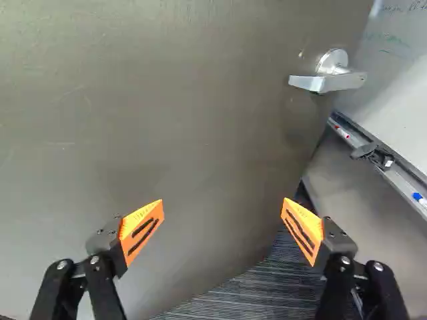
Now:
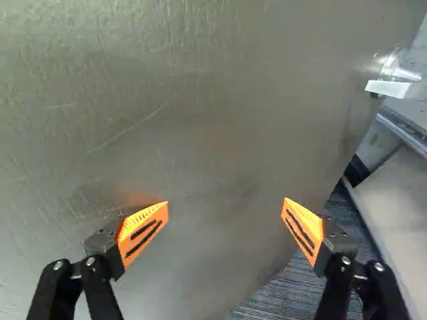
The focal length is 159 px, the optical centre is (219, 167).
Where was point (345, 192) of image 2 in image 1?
hidden
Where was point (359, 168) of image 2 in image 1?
hidden
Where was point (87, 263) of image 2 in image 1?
on the gripper
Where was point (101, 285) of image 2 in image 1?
on the gripper
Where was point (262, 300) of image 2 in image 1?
hidden
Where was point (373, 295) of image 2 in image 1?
on the gripper
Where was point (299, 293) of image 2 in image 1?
hidden
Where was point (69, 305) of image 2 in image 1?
on the gripper
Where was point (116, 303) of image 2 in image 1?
on the gripper
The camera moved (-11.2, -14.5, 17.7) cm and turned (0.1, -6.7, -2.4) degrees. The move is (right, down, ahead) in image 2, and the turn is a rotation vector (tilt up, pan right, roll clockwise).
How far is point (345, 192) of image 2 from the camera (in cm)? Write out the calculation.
In image 1: hidden, so can't triangulate
Depth by eye ≈ 133.8 cm
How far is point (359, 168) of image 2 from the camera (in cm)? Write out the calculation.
In image 1: hidden, so can't triangulate
Depth by eye ≈ 154.0 cm
